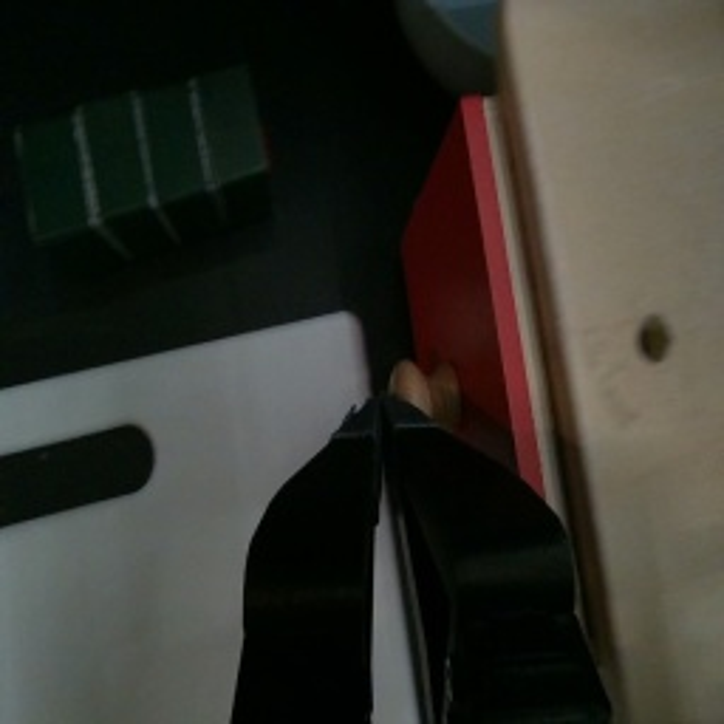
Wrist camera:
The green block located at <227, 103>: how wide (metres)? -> 0.021 metres
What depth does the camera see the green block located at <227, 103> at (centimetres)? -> 18.5 centimetres
